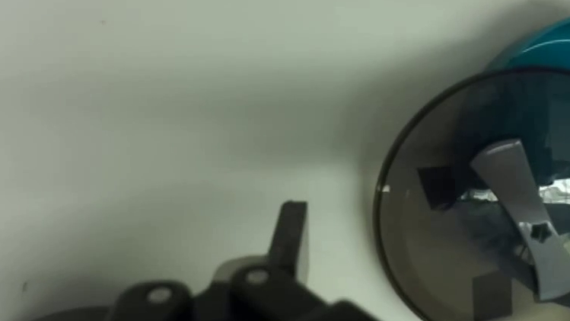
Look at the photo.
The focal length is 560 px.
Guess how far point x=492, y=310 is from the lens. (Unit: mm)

227mm

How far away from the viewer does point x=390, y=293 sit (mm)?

222mm

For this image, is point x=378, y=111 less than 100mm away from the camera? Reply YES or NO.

NO

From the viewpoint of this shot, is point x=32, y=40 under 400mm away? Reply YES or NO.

YES

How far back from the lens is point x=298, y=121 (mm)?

210mm

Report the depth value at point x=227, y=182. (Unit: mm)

209mm

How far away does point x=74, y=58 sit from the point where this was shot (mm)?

199mm

